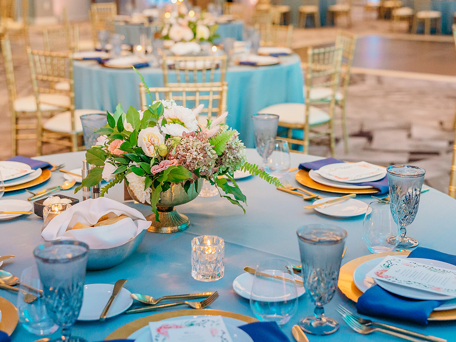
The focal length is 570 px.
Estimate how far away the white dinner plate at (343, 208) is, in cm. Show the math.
Edges: (313, 204), (367, 207)
Actual size across the line of sight ~ 15.5 cm
Size in pixels = sqrt((367 - 313)**2 + (207 - 204)**2) = 54 px
Depth = focal length * actual size / size in pixels = 570 * 15.5 / 54 = 163.6 cm
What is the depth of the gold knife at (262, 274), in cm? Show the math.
Edges: (243, 268), (303, 284)
Actual size across the line of sight ~ 12.5 cm
Size in pixels = sqrt((303 - 243)**2 + (284 - 268)**2) = 62 px
Depth = focal length * actual size / size in pixels = 570 * 12.5 / 62 = 114.9 cm
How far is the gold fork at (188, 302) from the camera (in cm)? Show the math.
Edges: (127, 310), (212, 302)
Actual size across the line of sight ~ 16.7 cm
Size in pixels = sqrt((212 - 127)**2 + (310 - 302)**2) = 85 px
Depth = focal length * actual size / size in pixels = 570 * 16.7 / 85 = 112.0 cm
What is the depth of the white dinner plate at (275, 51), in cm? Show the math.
Edges: (257, 51), (292, 51)
Actual size across the line of sight ~ 29.3 cm
Size in pixels = 292 - 257 = 35 px
Depth = focal length * actual size / size in pixels = 570 * 29.3 / 35 = 477.2 cm
